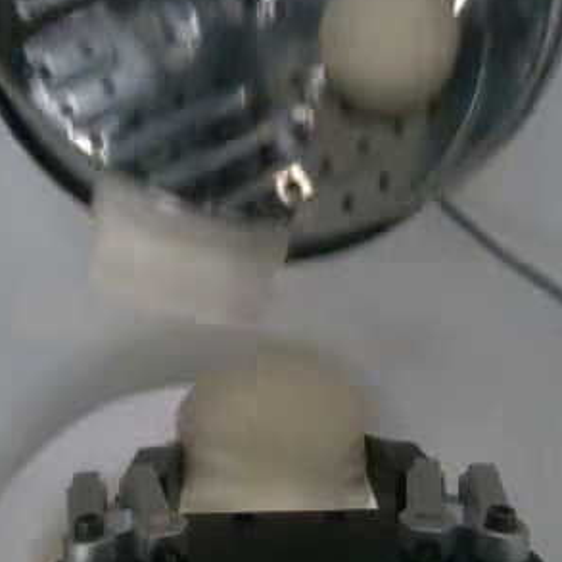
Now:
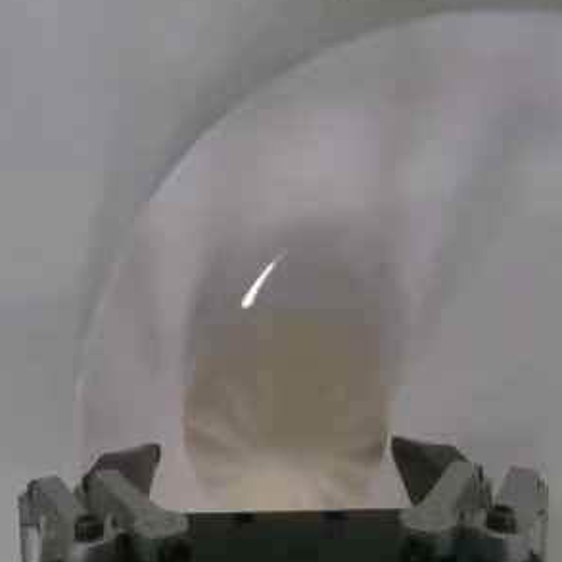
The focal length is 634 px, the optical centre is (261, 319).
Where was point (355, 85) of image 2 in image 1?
[140, 417]
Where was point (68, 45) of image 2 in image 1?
out of view
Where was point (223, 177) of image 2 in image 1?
[61, 463]
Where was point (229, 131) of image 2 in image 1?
[67, 439]
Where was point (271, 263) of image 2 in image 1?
hidden
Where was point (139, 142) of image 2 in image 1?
[13, 432]
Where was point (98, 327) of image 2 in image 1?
out of view
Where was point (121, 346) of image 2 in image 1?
out of view
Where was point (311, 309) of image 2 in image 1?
hidden
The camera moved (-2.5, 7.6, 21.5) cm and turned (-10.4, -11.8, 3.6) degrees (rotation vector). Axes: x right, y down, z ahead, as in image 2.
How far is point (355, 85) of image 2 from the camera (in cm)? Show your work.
In image 1: (140, 417)
Lens distortion: small
Without the rotation = (140, 417) rotated by (10.4, 11.8, -3.6) degrees = (276, 303)
Disparity in y = 303 - 85 = 218 px
Pixels from centre = 303 - 319 = -16 px
Depth = (focal length * move down - pixels from centre * move ahead) / disparity = (634 * 7.6 - (-16) * 21.5) / 218 = (4818.4 - (-344)) / 218 = 5162.4 / 218 = 23.7 cm
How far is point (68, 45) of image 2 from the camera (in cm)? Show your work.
In image 1: out of view, so can't triangulate
Depth by eye: about 26.0 cm
